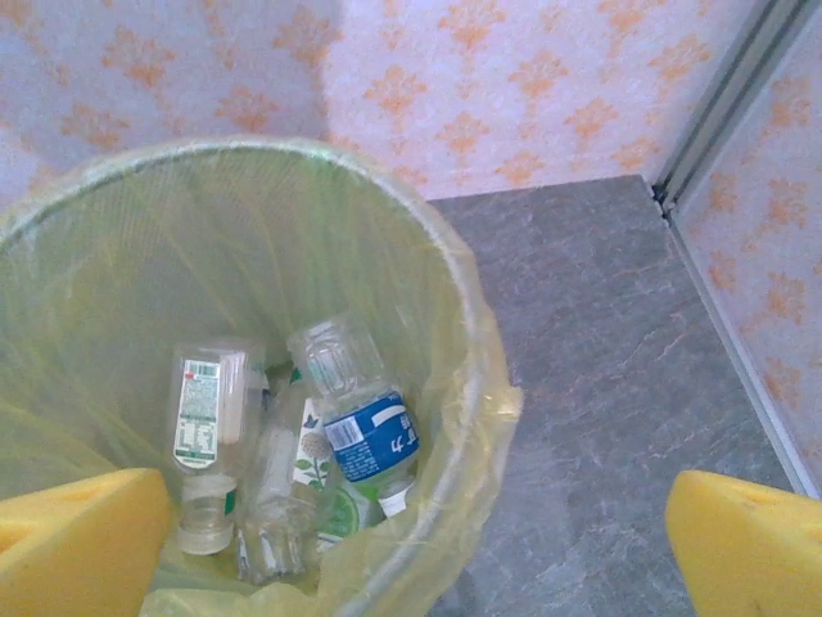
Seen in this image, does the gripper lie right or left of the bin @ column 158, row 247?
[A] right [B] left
A

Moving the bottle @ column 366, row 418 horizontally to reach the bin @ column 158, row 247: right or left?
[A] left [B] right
A

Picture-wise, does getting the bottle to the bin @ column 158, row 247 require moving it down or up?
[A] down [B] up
B

